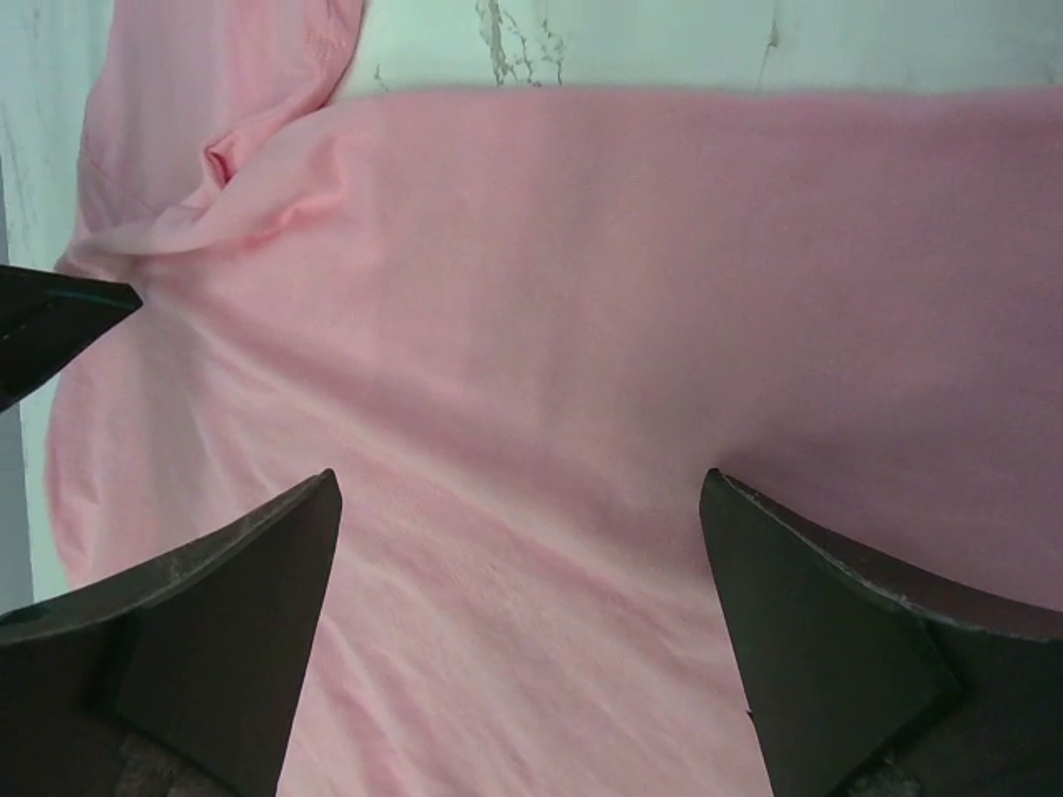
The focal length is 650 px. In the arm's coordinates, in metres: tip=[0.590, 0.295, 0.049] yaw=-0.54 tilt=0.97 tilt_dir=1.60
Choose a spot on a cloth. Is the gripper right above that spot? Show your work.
Cloth: pixel (515, 308)
Spot straight below the gripper: (593, 468)
Error right in the image ≈ -0.025 m
Error up in the image ≈ 0.043 m
Image right, in the arm's axes = (cos(yaw), sin(yaw)) = (cos(-0.54), sin(-0.54)) = (0.858, -0.514)
Image up, in the arm's axes = (-sin(yaw), cos(yaw)) = (0.514, 0.858)
Move = error right × image right + error up × image up = -0.025 × (0.858, -0.514) + 0.043 × (0.514, 0.858) = (0.001, 0.050) m
Target = tip + move = (0.590, 0.295) + (0.001, 0.050) = (0.591, 0.345) m
Distance to move = √(0.001² + 0.050²) = 0.050 m
Lined up (within 0.02 m)? 0.050 ≥ 0.02, so no
